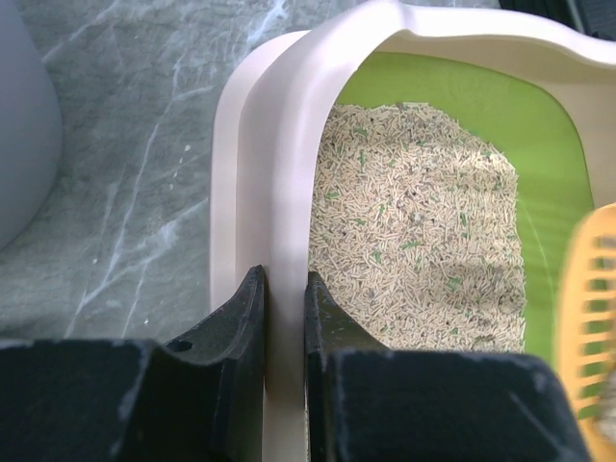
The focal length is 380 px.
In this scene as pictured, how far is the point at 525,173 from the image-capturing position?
0.315 m

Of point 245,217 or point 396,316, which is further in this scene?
point 396,316

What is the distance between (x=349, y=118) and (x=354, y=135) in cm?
1.2

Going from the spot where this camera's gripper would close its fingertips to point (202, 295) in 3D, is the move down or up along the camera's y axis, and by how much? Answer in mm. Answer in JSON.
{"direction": "down", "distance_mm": 25}

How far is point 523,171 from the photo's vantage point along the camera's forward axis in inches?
12.43

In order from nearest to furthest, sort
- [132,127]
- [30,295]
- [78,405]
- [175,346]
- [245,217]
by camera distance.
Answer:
[78,405], [175,346], [245,217], [30,295], [132,127]

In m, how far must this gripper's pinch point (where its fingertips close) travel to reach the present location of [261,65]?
0.113

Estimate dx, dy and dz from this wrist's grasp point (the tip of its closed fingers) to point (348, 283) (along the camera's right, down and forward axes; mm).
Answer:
(37, 19, 127)

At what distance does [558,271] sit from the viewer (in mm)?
304

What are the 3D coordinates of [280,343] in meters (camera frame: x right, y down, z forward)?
(-0.009, 0.037, 0.126)

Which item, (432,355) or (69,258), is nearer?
(432,355)

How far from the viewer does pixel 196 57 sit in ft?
0.879

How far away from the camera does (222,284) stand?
181 millimetres

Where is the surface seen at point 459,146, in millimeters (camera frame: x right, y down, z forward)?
(124, -70, 305)

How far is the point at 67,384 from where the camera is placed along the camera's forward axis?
1.26 inches

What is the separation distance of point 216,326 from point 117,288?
0.180 metres

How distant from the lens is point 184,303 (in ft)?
0.825

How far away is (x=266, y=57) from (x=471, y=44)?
0.336ft

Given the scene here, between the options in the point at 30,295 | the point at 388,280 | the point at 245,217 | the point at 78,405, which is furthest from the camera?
the point at 388,280

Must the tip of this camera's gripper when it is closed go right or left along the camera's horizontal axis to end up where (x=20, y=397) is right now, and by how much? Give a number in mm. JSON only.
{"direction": "left", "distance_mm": 18}

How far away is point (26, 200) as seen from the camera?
0.717 ft

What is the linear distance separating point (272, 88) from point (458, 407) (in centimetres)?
14.1

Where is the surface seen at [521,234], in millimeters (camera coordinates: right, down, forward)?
(183, 1, 319)

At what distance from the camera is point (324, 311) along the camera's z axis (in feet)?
0.328

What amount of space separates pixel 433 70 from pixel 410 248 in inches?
5.05

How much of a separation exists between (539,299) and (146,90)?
1.134ft
